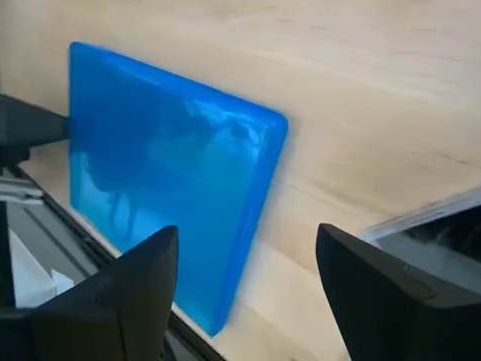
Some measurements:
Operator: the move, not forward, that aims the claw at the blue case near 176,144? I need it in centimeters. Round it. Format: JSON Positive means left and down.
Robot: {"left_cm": 3, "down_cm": -1}
